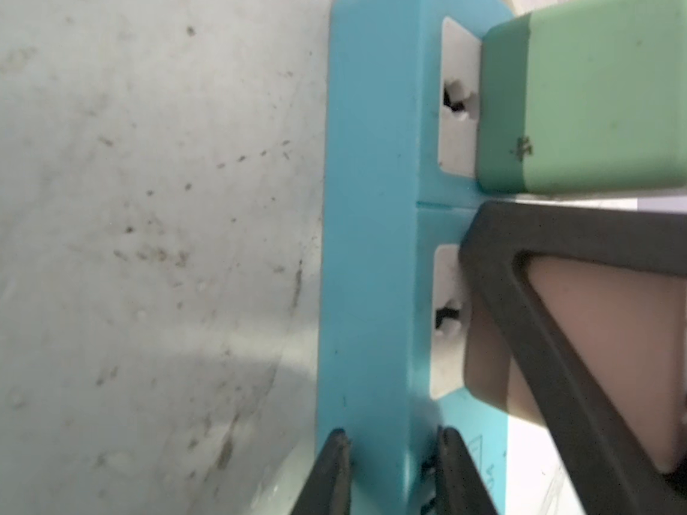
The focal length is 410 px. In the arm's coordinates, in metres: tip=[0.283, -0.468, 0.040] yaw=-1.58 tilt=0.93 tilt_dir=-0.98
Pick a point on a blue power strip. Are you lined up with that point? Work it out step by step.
Blue power strip: at (399, 208)
Going straight down, the gripper lands at: (393, 458)
Offset right in the image ≈ -0.001 m
Offset up in the image ≈ 0.054 m
Image right, in the arm's axes = (cos(yaw), sin(yaw)) = (cos(-1.58), sin(-1.58)) = (-0.009, -1.000)
Image up, in the arm's axes = (-sin(yaw), cos(yaw)) = (1.000, -0.009)
Move = offset right × image right + offset up × image up = -0.001 × (-0.009, -1.000) + 0.054 × (1.000, -0.009) = (0.054, 0.001) m
Target = tip + move = (0.283, -0.468) + (0.054, 0.001) = (0.337, -0.467) m
Distance to move = √(0.054² + 0.001²) = 0.054 m
Lined up (within 0.02 m)? 0.054 ≥ 0.02, so no
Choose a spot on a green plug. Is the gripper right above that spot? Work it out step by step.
Green plug: at (595, 68)
Going straight down, the gripper lands at: (393, 458)
Offset right in the image ≈ 0.020 m
Offset up in the image ≈ 0.081 m
Image right, in the arm's axes = (cos(yaw), sin(yaw)) = (cos(-1.58), sin(-1.58)) = (-0.009, -1.000)
Image up, in the arm's axes = (-sin(yaw), cos(yaw)) = (1.000, -0.009)
Move = offset right × image right + offset up × image up = 0.020 × (-0.009, -1.000) + 0.081 × (1.000, -0.009) = (0.081, -0.021) m
Target = tip + move = (0.283, -0.468) + (0.081, -0.021) = (0.364, -0.489) m
Distance to move = √(0.081² + (-0.021)²) = 0.084 m
Lined up (within 0.02 m)? 0.084 ≥ 0.02, so no
